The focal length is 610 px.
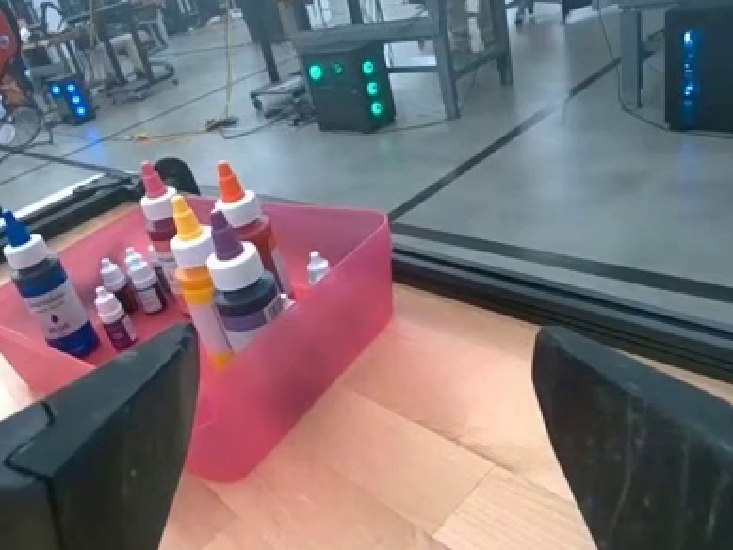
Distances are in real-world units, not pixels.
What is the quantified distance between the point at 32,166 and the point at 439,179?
86.43 inches

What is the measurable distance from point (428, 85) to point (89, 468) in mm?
3682

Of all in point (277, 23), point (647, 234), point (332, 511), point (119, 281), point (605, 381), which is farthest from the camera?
point (277, 23)

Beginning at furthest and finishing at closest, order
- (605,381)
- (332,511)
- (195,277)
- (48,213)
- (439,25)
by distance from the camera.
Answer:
(439,25), (48,213), (195,277), (332,511), (605,381)

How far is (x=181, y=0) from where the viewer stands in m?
3.783

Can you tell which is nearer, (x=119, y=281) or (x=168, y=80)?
(x=119, y=281)

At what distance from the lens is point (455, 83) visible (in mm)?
2879

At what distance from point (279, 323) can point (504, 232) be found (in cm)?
179.2

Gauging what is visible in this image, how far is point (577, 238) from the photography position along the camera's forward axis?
6.266 ft

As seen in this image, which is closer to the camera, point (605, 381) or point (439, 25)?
point (605, 381)

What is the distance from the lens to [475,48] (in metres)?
3.262

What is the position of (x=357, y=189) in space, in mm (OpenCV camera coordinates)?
(-43, -345, 2453)

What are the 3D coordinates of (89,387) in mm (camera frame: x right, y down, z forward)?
(-35, 14, 74)

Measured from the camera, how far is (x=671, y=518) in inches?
3.02

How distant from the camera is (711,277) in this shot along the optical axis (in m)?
1.616

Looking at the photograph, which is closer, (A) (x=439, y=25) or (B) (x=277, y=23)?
(A) (x=439, y=25)

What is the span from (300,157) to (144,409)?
9.763 ft

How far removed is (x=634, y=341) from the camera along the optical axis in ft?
1.103

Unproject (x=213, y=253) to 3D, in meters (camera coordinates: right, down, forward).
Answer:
(-0.086, -0.012, 0.335)

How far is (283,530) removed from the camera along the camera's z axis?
281 millimetres

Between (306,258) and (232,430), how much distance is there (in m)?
0.176

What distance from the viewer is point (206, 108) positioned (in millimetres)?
3514

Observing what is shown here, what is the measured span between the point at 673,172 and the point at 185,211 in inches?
85.05
